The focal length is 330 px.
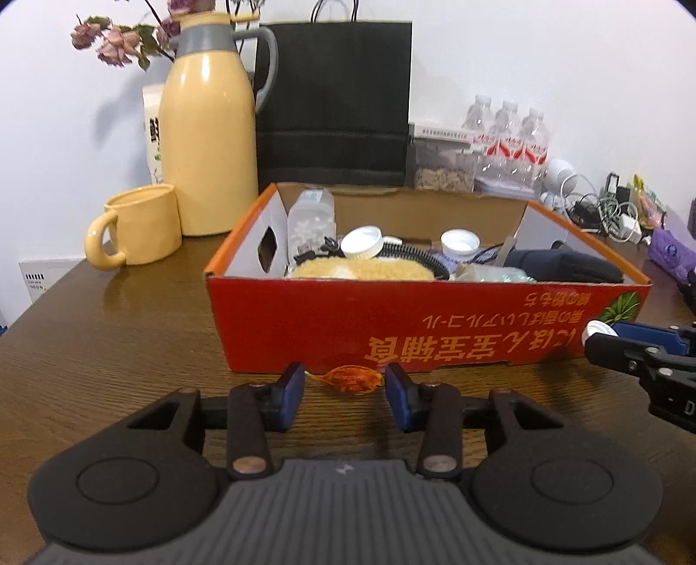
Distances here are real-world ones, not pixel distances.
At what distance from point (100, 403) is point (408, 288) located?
208 millimetres

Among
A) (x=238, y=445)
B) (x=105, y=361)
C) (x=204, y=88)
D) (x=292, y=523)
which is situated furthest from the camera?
(x=204, y=88)

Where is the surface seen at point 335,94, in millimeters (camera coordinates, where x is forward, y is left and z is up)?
(450, 16, 312)

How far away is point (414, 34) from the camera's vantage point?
47.1 centimetres

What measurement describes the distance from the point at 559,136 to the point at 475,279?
2.077 feet

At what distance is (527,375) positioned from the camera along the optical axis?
0.645ft

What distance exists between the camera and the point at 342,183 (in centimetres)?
51.4

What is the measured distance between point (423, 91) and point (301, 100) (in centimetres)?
24.7

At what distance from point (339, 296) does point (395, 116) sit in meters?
0.413

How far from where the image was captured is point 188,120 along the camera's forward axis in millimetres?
326

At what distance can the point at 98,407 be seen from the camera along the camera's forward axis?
15.7 cm

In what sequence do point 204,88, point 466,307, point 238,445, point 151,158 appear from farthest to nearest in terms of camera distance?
1. point 151,158
2. point 204,88
3. point 466,307
4. point 238,445

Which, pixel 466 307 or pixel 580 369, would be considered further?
pixel 580 369

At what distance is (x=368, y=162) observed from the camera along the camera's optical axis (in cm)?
49.8

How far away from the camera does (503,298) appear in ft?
0.557

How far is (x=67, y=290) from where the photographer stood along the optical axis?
0.907 ft

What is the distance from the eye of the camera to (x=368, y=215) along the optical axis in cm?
37.5

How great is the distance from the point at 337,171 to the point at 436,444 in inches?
19.55

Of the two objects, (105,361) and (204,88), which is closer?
(105,361)

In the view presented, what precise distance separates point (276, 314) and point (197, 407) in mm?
87

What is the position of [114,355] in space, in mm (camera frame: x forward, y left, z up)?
(200, 178, -50)

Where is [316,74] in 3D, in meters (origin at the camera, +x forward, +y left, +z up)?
(0.436, 0.047, 0.345)
